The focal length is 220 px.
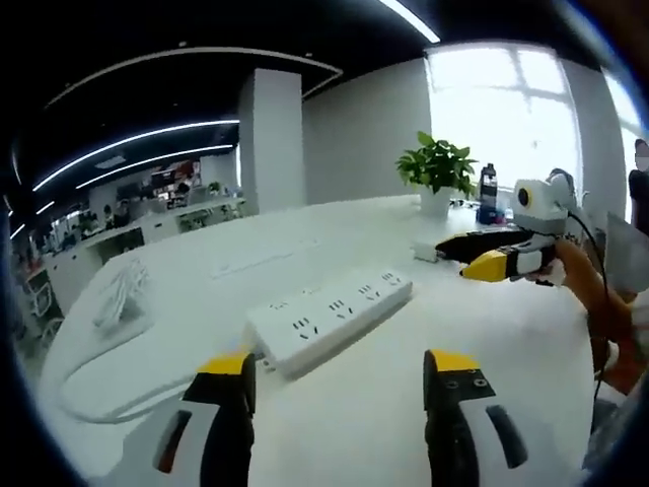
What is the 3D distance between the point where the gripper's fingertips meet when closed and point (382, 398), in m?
0.081

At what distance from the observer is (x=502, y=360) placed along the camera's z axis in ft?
0.489

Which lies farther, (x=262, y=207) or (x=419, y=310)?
(x=262, y=207)

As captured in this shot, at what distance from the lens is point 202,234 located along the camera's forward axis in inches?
26.28

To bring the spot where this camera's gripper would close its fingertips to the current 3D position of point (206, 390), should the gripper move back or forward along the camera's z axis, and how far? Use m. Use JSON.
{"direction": "back", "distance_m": 0.060}

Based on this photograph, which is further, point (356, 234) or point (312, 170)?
point (312, 170)

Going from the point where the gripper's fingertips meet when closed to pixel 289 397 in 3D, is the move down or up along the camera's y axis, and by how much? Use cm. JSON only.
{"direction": "down", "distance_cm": 6.8}

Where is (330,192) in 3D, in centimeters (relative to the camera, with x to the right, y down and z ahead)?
(-6.0, -98.1, 329.9)

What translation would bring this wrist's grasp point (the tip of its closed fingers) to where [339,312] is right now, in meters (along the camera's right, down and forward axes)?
(0.008, 0.009, 0.090)

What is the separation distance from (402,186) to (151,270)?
2498mm

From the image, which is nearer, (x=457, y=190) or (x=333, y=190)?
(x=457, y=190)

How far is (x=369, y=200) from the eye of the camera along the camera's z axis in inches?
48.02

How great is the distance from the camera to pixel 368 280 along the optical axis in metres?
0.265

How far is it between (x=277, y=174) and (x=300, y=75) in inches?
66.94

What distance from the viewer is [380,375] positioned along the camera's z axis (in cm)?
16.6

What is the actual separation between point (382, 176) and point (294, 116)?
1592 millimetres

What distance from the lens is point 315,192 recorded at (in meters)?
3.530

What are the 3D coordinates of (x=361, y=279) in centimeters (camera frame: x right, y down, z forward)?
(3.5, 3.1, 26.6)

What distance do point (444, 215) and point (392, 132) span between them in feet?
6.328

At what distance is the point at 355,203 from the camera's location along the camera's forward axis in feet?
3.651

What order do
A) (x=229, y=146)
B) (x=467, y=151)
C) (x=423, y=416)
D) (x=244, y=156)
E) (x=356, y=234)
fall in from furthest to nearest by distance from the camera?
(x=229, y=146) > (x=244, y=156) > (x=467, y=151) > (x=356, y=234) > (x=423, y=416)

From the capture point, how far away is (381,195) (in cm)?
262.7

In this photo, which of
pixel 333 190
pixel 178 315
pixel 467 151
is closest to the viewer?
pixel 178 315

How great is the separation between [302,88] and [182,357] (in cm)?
393.0

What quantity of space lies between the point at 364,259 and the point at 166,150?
18.306 ft

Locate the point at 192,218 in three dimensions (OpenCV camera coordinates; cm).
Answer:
(-222.6, -56.2, 281.2)

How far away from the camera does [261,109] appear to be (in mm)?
2309
